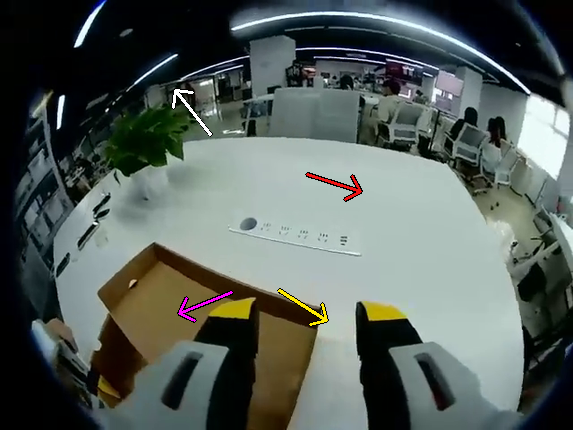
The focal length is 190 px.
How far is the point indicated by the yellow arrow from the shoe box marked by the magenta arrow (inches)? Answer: Roughly 8.5 inches in a straight line.
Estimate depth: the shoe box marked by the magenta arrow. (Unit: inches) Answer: 7.7 inches.
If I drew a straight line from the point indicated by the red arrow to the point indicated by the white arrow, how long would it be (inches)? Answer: Around 258.7 inches.
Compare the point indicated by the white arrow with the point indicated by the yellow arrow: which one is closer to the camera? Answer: Looks like the point indicated by the yellow arrow.
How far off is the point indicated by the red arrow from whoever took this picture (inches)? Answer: 19.8 inches, roughly.
